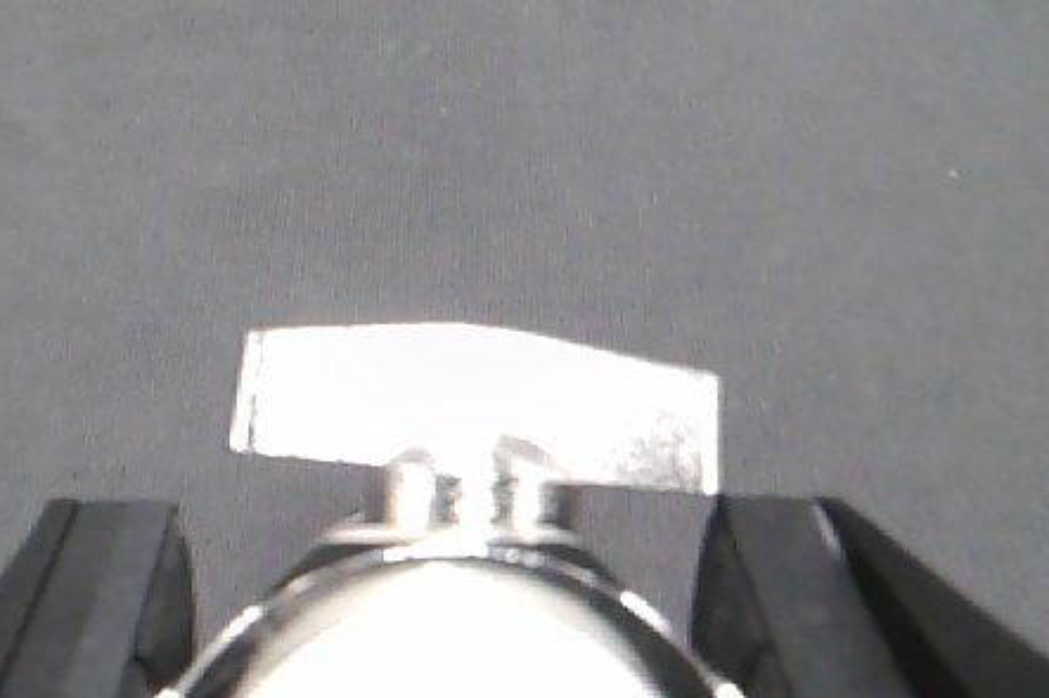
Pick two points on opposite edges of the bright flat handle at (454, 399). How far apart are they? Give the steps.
Real size ≈ 6.5 cm
Opposite edges: (240, 378), (718, 426)
Size in the image = √((718 - 240)² + (426 - 378)²) = 480 px
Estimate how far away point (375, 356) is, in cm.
15.1
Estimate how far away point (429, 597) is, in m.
0.092
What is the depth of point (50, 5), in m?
0.603
